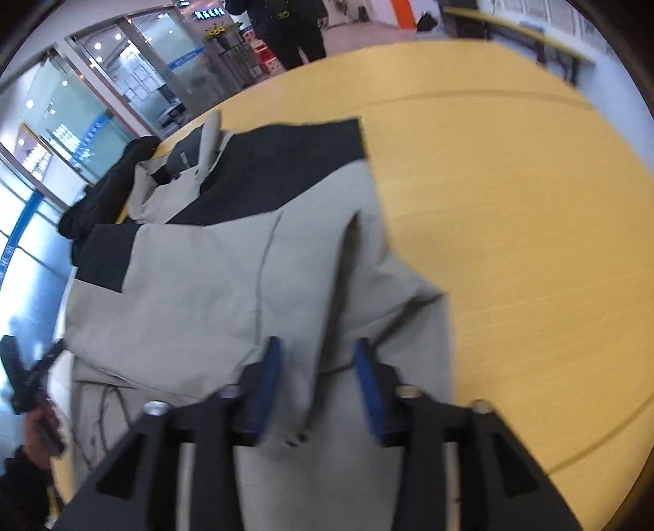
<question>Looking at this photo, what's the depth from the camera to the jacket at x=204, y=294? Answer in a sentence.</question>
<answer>The jacket at x=204, y=294 lies at roughly 17.9 centimetres from the camera.</answer>
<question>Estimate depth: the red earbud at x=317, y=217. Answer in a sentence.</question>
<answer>I can't find the red earbud in this picture.</answer>
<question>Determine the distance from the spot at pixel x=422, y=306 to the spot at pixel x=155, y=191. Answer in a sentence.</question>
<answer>The direct distance between the spot at pixel x=422, y=306 and the spot at pixel x=155, y=191 works out to 43.3 centimetres.</answer>
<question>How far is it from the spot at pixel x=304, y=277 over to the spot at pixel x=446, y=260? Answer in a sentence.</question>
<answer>The direct distance between the spot at pixel x=304, y=277 and the spot at pixel x=446, y=260 works out to 9.2 centimetres.</answer>
